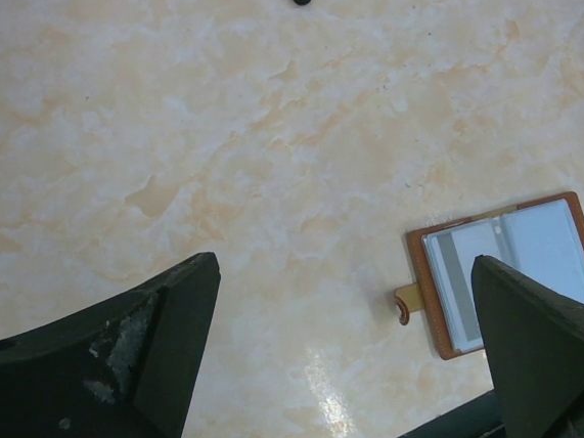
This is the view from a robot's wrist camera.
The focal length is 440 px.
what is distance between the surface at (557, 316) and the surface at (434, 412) approximately 28.8 centimeters
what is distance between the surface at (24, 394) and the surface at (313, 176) approximately 30.7 centimeters
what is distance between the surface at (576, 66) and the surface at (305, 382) approximately 37.1 centimeters
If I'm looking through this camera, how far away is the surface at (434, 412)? approximately 33.5 centimeters
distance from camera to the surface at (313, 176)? approximately 36.1 centimeters
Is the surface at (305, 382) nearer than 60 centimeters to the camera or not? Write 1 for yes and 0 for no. 1
